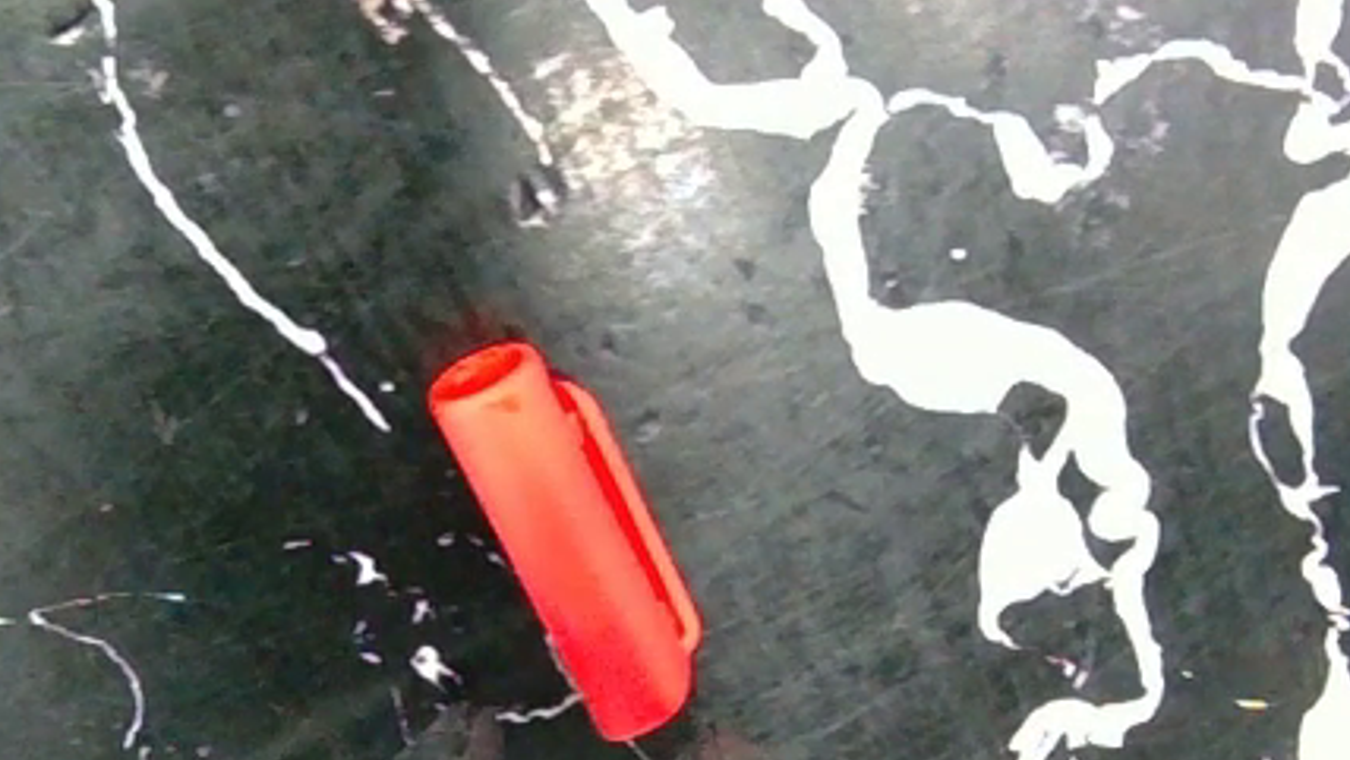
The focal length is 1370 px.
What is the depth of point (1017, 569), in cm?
15.7
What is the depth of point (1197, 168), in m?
0.138
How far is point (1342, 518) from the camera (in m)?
0.164
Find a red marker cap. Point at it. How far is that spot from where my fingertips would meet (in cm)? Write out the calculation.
Where the fingertips would meet: pixel (587, 741), depth ≈ 14.9 cm
Red marker cap: pixel (528, 430), depth ≈ 12.7 cm
Ahead = object depth - fingertip depth = 12.7 - 14.9 = -2.2 cm
Right of the fingertips ≈ -0.5 cm
Down from the fingertips ≈ -3.1 cm
Distance = √(ahead² + right² + down²) = √((-2.2)² + (-0.5)² + (-3.1)²) = 3.8 cm
